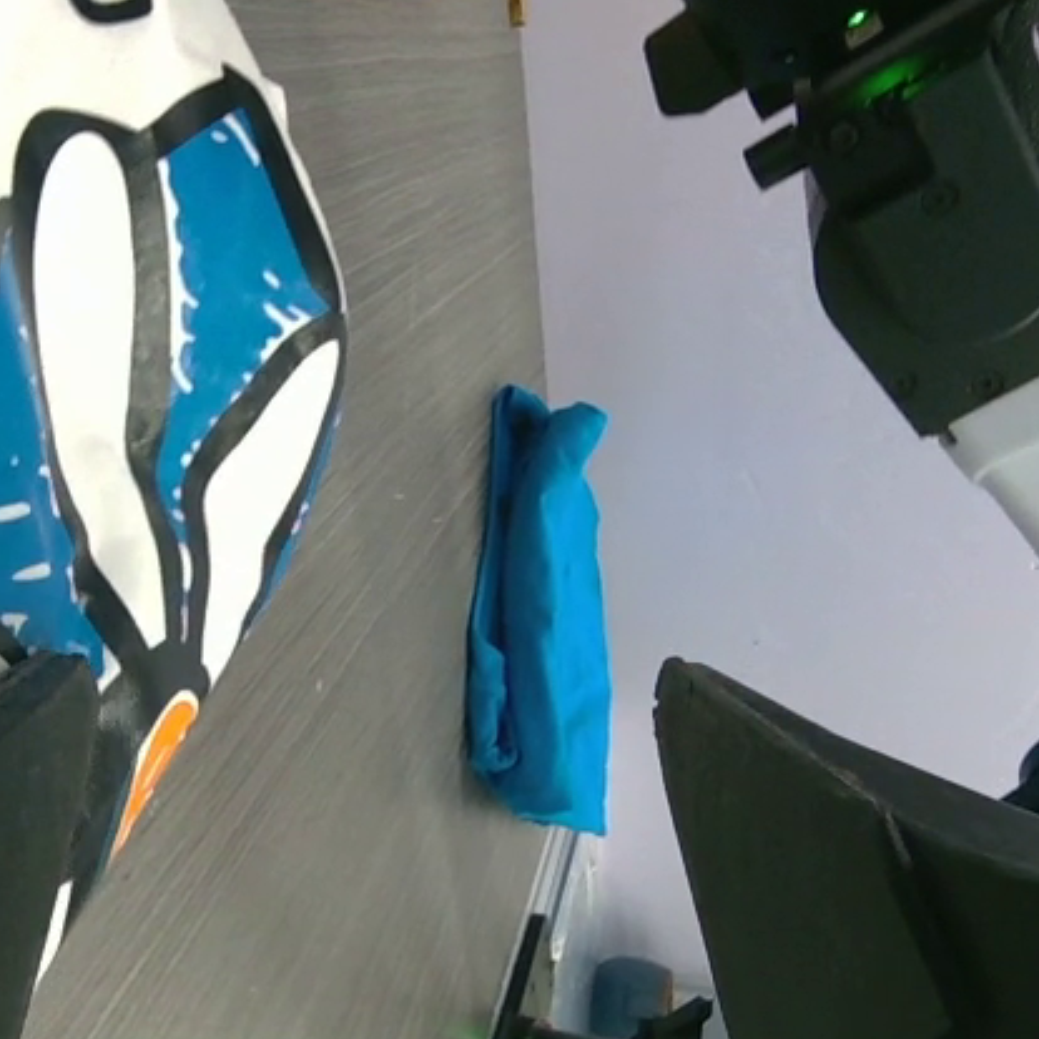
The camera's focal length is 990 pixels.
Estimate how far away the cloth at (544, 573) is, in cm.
49.5
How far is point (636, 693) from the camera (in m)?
0.770
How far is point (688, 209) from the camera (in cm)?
60.3
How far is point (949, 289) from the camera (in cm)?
19.2
